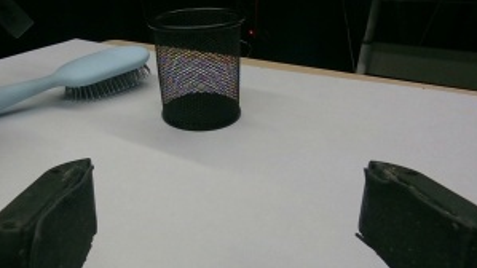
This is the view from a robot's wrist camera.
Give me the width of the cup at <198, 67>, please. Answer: Approx. 7.6 cm
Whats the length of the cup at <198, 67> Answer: Approx. 12.7 cm
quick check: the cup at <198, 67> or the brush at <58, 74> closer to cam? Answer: The cup
